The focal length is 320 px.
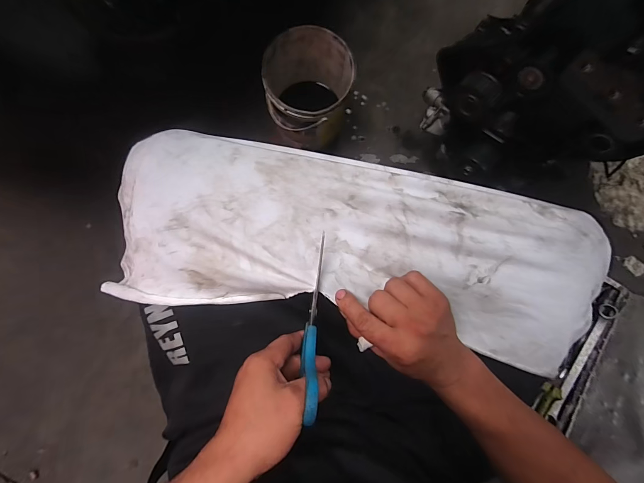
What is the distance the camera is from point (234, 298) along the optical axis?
0.363m

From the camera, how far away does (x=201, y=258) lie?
35.1 cm

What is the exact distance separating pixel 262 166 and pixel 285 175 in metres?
0.030

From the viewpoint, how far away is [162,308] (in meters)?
0.360

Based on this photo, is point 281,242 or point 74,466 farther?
point 74,466

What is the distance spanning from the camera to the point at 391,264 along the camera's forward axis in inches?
14.28

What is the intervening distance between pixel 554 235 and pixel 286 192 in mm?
319

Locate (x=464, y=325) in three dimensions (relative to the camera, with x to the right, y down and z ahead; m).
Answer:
(0.175, 0.103, 0.387)

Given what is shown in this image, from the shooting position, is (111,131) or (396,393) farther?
(111,131)

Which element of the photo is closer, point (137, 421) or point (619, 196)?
point (137, 421)

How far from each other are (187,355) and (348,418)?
0.646 feet

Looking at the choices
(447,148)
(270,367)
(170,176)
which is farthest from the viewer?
(447,148)

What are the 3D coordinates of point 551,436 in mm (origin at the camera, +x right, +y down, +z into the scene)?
(217, 185, 299)

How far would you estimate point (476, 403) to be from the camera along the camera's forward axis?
31.0 centimetres

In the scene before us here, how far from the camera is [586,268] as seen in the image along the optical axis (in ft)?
1.235

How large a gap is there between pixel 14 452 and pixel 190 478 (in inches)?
30.85

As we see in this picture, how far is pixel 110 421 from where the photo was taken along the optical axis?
71.4cm

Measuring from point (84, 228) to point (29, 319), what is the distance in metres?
0.294

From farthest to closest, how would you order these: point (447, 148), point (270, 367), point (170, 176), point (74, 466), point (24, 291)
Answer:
point (24, 291), point (74, 466), point (447, 148), point (170, 176), point (270, 367)

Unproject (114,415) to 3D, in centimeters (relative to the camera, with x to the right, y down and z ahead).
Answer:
(-47.0, 39.5, 71.7)

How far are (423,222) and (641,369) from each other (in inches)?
26.74

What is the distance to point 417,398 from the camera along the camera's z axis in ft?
1.266

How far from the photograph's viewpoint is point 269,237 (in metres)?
0.349
